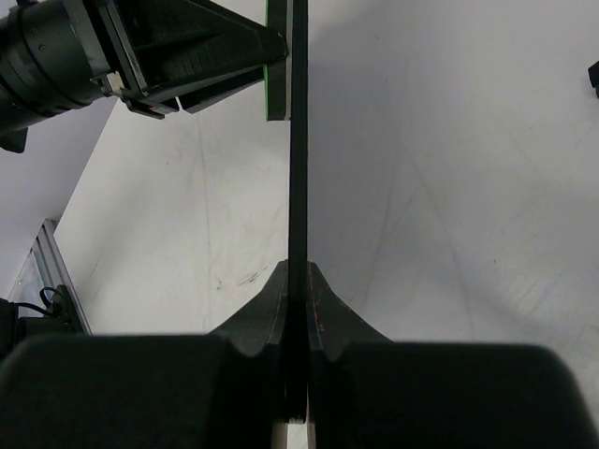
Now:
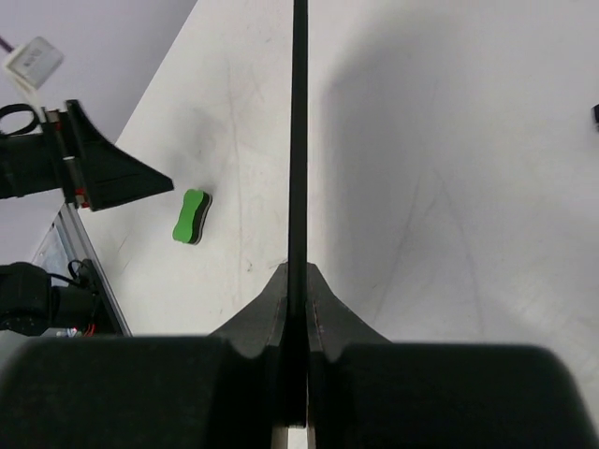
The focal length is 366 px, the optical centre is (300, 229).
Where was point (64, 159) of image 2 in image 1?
moved
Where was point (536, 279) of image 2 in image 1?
[537, 281]
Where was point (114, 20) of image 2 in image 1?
hidden
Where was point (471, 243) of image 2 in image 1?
[457, 243]
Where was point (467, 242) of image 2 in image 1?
[452, 242]
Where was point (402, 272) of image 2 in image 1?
[381, 282]
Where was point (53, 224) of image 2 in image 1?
[31, 250]
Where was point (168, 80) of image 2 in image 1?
hidden
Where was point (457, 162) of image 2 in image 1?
[435, 149]
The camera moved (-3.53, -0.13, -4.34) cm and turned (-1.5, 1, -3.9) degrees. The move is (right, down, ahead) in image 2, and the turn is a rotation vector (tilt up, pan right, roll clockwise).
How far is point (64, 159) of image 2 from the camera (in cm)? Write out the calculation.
Match in image 1: it moved, so can't triangulate
Estimated depth: about 33.5 cm
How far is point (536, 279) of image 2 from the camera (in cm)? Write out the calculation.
Match in image 1: (537, 281)
Lens distortion: small
Without the rotation = (537, 281) rotated by (1.5, -1, 3.9) degrees = (523, 286)
Disparity in x = 523 - 536 = -13 px
Pixels from centre = 523 - 300 = 223 px
Depth = (focal length * move right - pixels from centre * move ahead) / disparity = (366 * (-3.53) - 223 * (-4.34)) / (-13) = (-1291.98 - (-967.82)) / (-13) = -324.16 / (-13) = 24.9 cm
